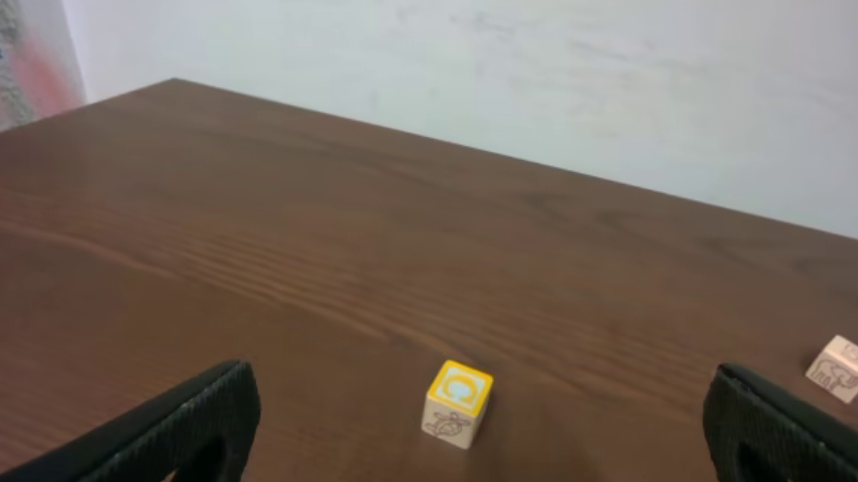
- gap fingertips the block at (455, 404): 18 centimetres.
